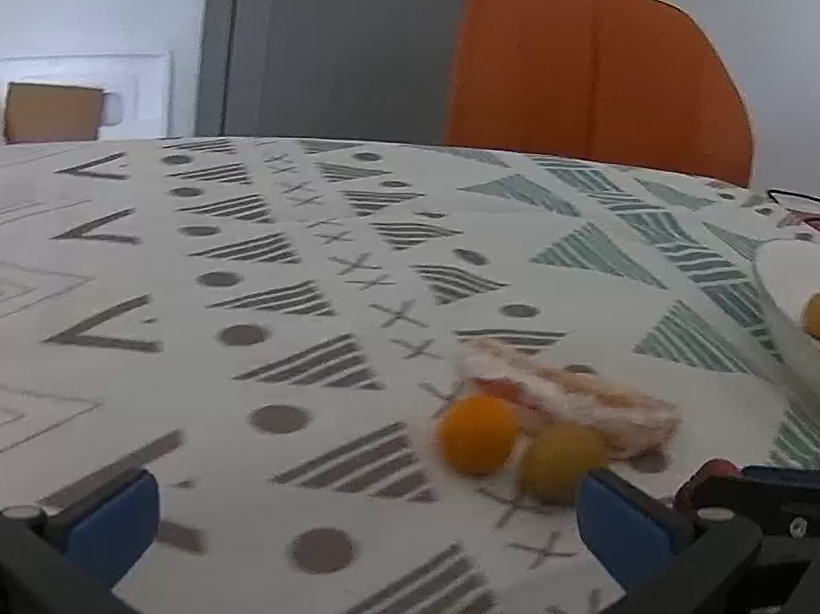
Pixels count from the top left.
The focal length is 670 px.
Question: will need to grip the small orange at (480, 428), how wide is it
Give it in centimeters.
Answer: 2.4 centimetres

